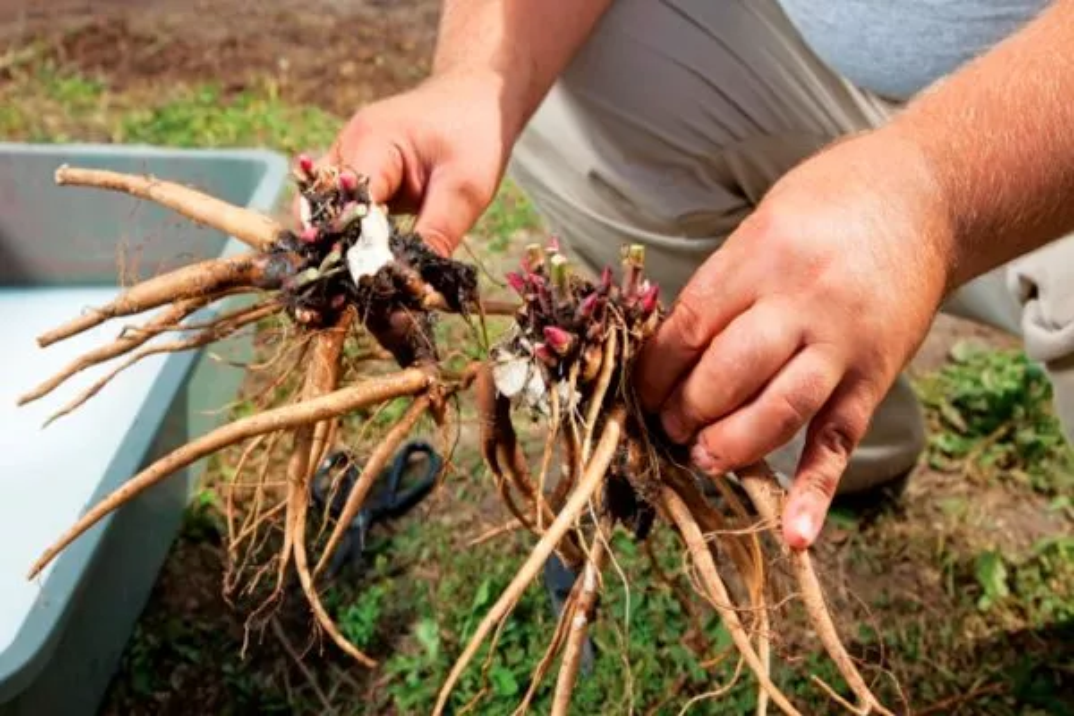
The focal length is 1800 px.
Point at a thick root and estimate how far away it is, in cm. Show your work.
Pixel: (240, 434)
Edges: (29, 573), (419, 369)
Span in pixels = sqrt((419 - 29)^2 + (573 - 369)^2) = 440 px
True span: about 22.0 cm
Distance from the camera = focal length * true span / span in pixels = 1800 * 22.0 / 440 = 90.0 cm
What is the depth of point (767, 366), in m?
0.820
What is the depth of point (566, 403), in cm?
89.9
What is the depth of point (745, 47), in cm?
117.6
